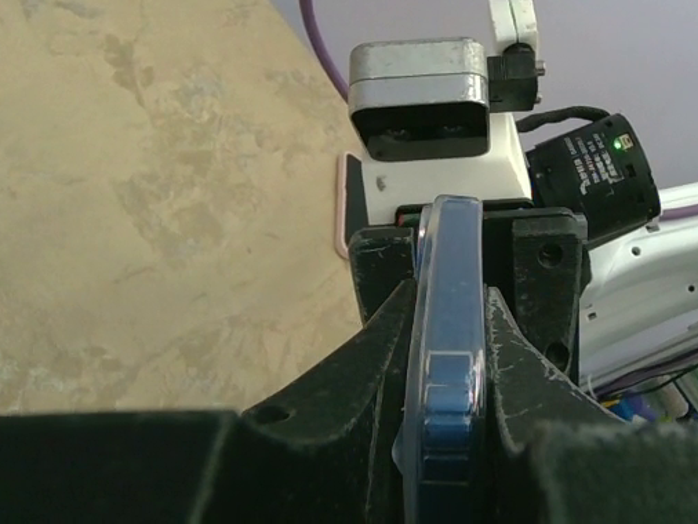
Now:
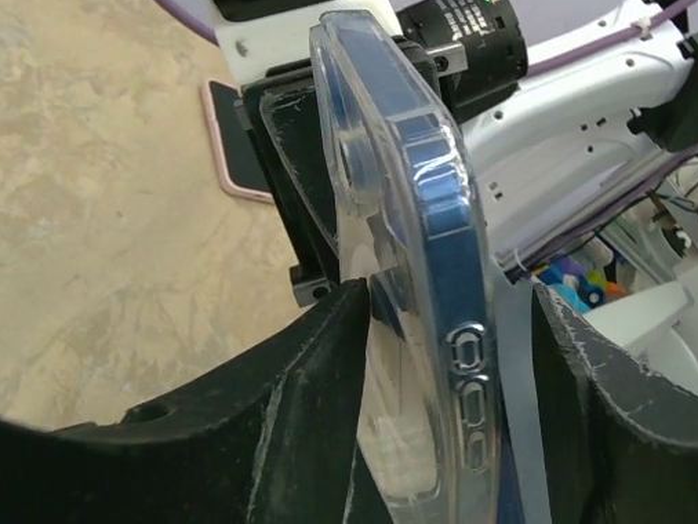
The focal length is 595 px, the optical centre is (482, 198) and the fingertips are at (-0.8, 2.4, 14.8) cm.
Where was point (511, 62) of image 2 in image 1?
[641, 208]
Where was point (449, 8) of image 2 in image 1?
[579, 154]
